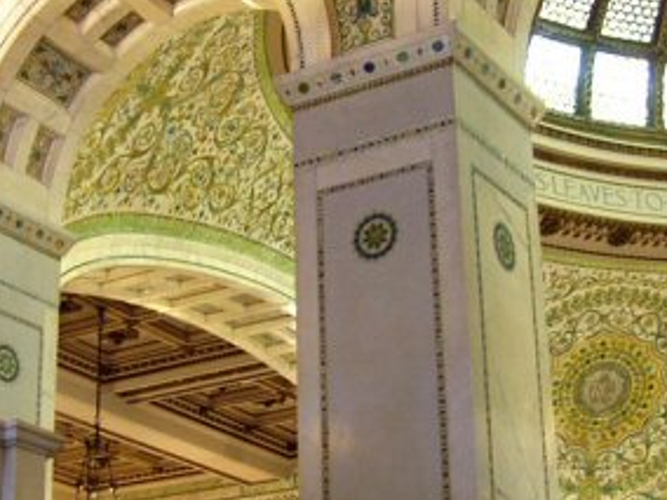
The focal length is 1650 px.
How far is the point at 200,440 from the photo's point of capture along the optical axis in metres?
19.3

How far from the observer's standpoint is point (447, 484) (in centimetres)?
717

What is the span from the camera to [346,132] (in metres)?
8.10

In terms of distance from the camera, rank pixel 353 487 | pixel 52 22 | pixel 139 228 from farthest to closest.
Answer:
pixel 139 228 > pixel 52 22 > pixel 353 487

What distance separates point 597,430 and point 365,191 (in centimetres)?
805

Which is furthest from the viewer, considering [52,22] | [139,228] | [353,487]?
[139,228]

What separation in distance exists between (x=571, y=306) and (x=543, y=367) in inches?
287

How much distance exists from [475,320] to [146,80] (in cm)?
567

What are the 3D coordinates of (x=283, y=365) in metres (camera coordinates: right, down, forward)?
(-0.48, 1.08, 15.51)

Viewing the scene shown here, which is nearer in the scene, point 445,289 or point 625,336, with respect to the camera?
point 445,289

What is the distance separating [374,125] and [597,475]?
8.05 meters

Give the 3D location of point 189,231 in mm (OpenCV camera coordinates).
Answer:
(-1160, -151, 13195)

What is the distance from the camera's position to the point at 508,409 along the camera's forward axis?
24.7ft

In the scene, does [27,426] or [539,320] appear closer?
[27,426]

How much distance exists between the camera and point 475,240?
25.3 ft

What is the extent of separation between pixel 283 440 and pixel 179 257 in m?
6.87

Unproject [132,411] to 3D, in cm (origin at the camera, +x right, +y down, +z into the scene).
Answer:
(-225, 182, 1834)

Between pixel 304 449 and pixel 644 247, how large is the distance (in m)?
8.45

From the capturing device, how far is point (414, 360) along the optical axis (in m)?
7.46

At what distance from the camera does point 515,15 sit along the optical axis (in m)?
8.68

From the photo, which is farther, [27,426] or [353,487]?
[353,487]

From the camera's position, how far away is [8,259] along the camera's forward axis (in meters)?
9.75

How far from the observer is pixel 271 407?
1842 centimetres
